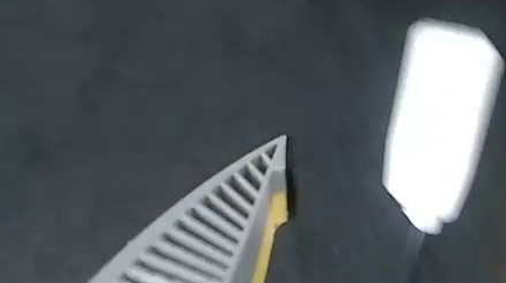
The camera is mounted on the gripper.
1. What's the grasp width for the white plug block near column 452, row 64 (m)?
0.029
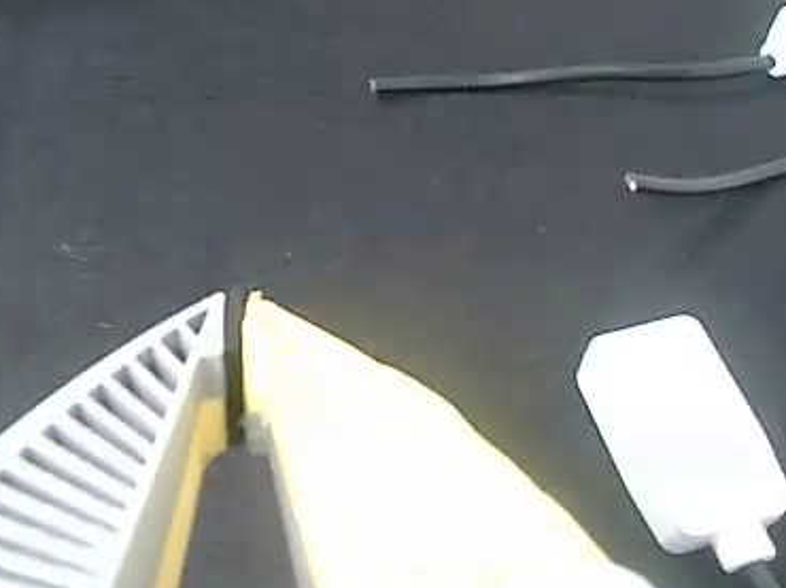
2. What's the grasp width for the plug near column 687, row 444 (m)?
0.033
